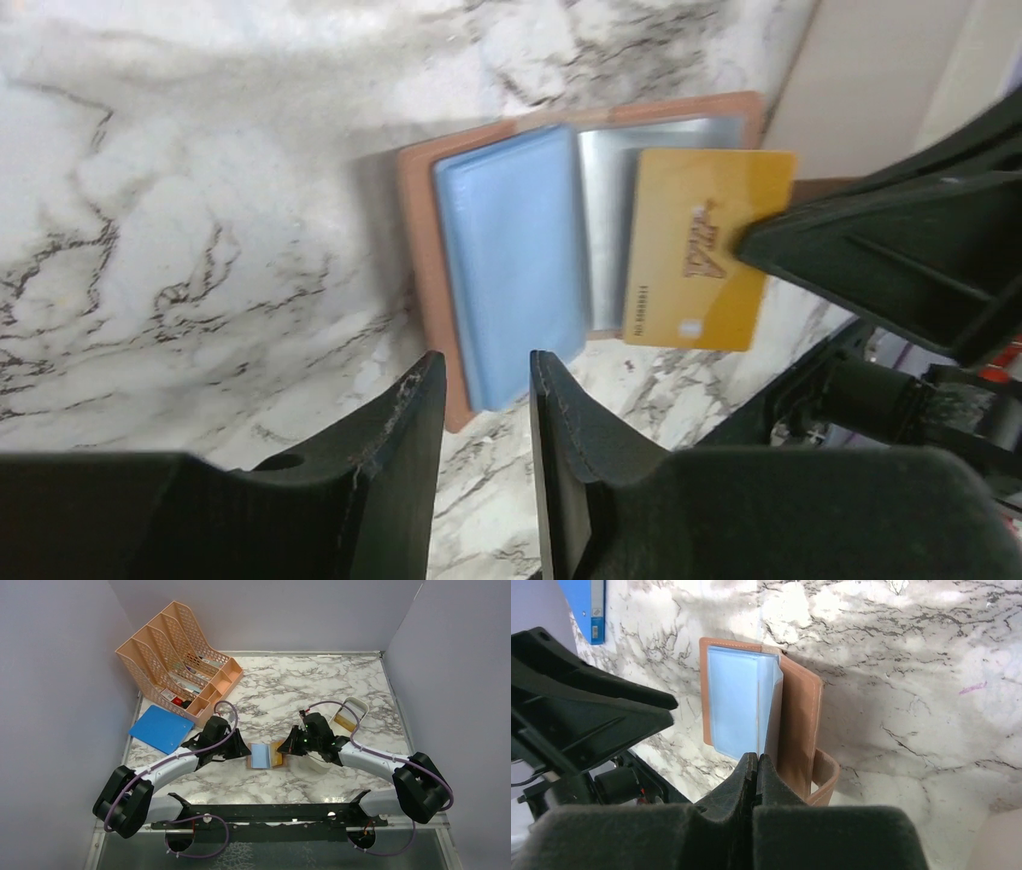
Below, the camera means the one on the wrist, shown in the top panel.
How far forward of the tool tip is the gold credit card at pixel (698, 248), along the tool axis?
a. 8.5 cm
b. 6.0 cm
b. 6.0 cm
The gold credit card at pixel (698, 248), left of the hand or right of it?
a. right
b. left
a. right
